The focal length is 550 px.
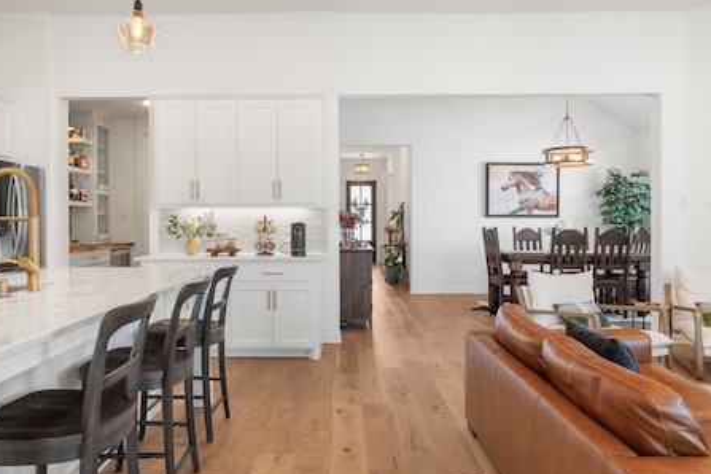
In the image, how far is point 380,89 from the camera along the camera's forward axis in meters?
5.31

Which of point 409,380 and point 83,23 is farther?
point 83,23

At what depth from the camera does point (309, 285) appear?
4882 millimetres

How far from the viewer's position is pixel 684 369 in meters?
4.50

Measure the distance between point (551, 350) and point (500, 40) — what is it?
4.05 m

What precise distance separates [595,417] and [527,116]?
7896 mm

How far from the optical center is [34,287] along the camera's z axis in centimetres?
241

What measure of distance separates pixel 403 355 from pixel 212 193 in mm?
2348

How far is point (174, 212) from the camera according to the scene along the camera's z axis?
5453 millimetres

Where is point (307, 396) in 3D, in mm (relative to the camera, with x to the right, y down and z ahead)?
(-337, 1115, 3835)

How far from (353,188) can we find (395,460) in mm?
11803

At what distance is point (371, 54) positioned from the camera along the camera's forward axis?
17.3 feet

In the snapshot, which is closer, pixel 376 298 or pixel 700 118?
pixel 700 118

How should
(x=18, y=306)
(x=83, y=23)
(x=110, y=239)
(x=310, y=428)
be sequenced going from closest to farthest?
1. (x=18, y=306)
2. (x=310, y=428)
3. (x=83, y=23)
4. (x=110, y=239)

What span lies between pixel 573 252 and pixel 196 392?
4695mm

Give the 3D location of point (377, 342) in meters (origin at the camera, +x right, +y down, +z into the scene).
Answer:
(0.22, 1.05, 5.49)

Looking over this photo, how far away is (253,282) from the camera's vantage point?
16.0 feet

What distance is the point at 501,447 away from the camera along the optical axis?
245 centimetres

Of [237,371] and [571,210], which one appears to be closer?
[237,371]

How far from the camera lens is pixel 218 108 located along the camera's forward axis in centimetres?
518

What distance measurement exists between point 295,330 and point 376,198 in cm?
974

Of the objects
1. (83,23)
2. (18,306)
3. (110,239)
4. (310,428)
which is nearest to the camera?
(18,306)

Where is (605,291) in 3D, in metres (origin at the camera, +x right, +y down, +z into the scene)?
(3.07, 0.67, 6.89)
